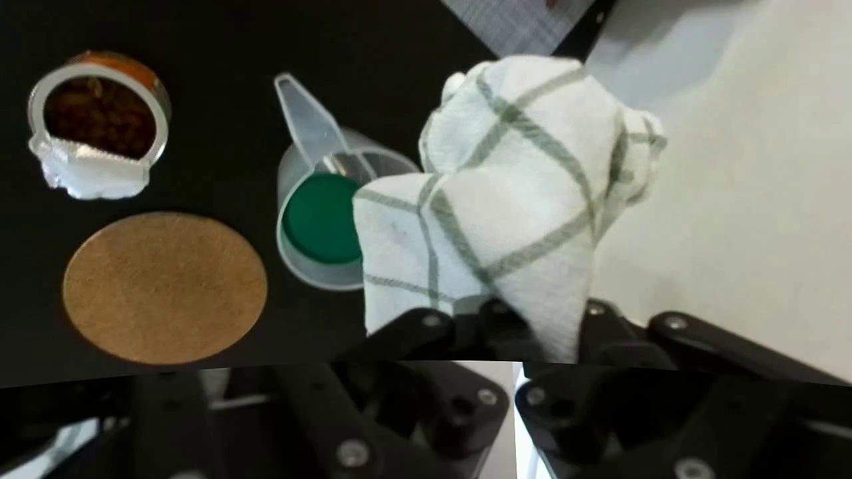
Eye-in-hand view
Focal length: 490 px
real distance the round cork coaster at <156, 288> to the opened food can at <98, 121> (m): 0.19
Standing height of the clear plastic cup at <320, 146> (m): 0.12
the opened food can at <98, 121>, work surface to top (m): 0.07
